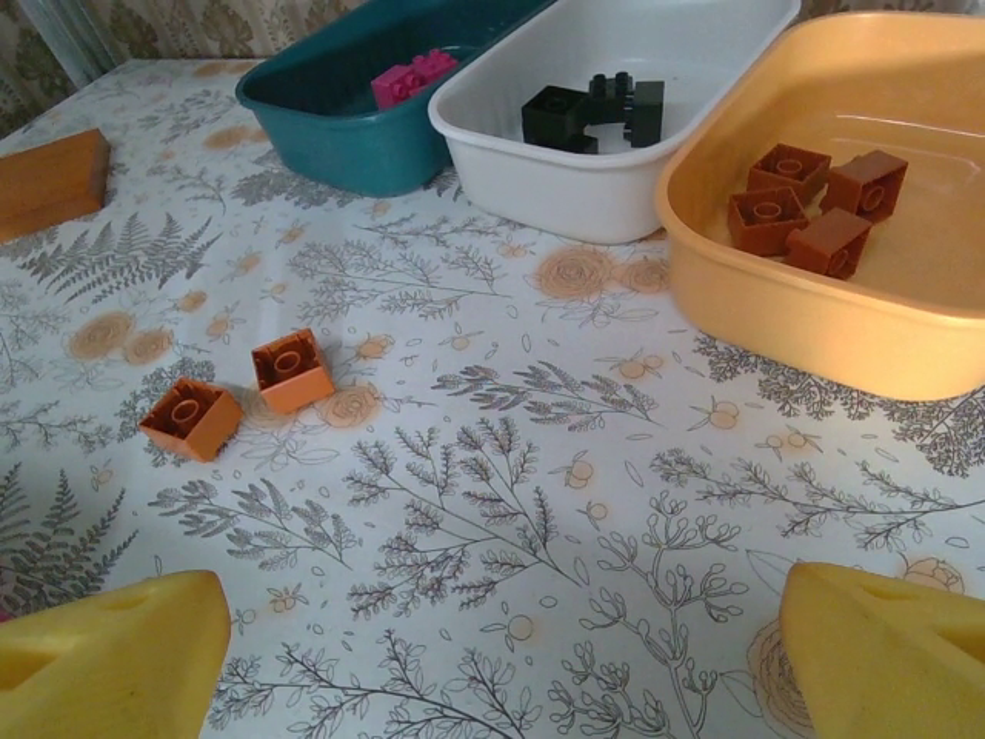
Where, right or left, would the orange tray at [853, 83] be in a top-bottom flipped copy of the picture? right
Which image direction, left or right, takes a centred tool toward the reddish-brown lego at [293, 373]? left
